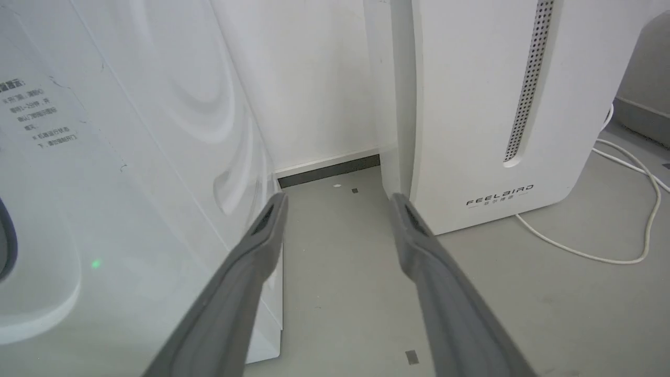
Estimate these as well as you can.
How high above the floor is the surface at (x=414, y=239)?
It's 0.427 m up.
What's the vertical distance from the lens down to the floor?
The camera is at 0.499 m.
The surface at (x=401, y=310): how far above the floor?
It's 0.000 m up.
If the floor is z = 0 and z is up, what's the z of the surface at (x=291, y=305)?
Its height is 0.000 m.
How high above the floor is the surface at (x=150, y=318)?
It's 0.227 m up.
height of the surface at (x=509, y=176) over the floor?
It's 0.151 m up.
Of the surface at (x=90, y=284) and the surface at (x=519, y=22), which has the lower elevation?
It's the surface at (x=90, y=284).
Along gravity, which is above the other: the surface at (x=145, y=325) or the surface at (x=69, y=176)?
The surface at (x=69, y=176) is higher.
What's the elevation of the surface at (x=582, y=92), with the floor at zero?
It's 0.295 m up.
